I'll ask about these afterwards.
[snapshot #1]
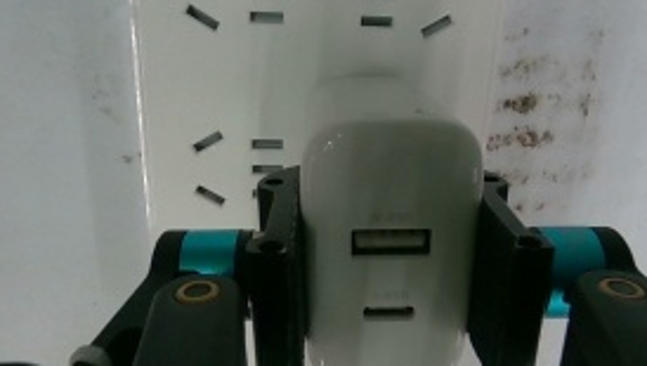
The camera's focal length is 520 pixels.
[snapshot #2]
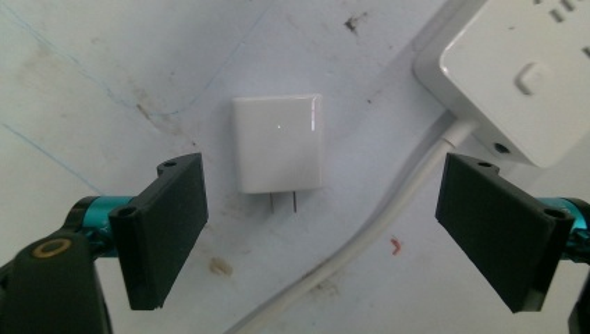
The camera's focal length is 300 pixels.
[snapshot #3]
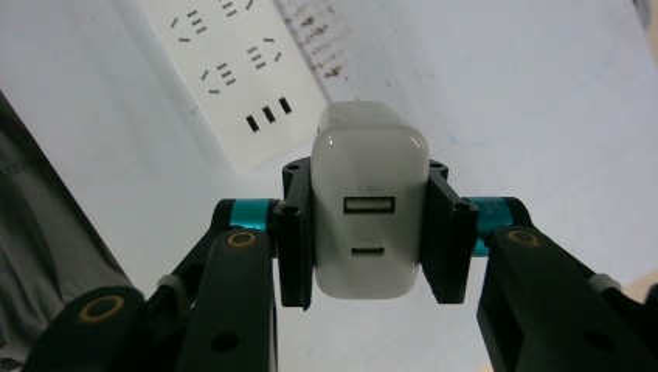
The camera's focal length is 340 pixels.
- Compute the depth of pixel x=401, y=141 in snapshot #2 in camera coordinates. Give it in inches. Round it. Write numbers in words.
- seven inches
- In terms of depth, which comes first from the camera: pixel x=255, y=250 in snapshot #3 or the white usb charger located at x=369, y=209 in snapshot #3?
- pixel x=255, y=250 in snapshot #3
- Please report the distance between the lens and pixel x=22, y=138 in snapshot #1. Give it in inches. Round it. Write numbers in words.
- six inches
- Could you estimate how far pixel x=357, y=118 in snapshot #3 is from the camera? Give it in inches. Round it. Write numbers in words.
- four inches
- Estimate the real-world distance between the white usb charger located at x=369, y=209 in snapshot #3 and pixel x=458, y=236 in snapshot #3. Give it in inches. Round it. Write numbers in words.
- one inch
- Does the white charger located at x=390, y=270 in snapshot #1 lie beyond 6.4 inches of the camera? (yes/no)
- no
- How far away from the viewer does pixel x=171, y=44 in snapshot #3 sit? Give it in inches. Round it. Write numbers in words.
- ten inches
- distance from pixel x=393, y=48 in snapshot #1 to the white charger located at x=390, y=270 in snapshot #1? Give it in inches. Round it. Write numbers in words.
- two inches
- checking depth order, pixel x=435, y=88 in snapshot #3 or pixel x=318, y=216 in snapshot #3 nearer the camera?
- pixel x=318, y=216 in snapshot #3
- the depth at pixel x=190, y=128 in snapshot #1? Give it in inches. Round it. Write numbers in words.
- five inches
